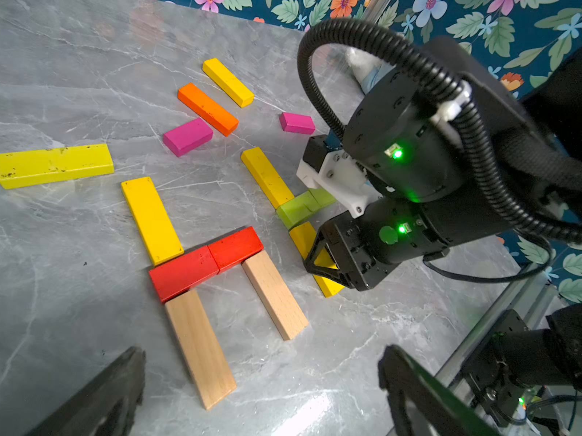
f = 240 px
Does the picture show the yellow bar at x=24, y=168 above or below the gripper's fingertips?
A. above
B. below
A. above
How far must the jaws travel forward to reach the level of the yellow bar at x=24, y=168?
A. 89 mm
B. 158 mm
B. 158 mm
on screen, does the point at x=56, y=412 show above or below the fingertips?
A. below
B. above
A. below
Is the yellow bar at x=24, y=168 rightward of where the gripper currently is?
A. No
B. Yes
A. No
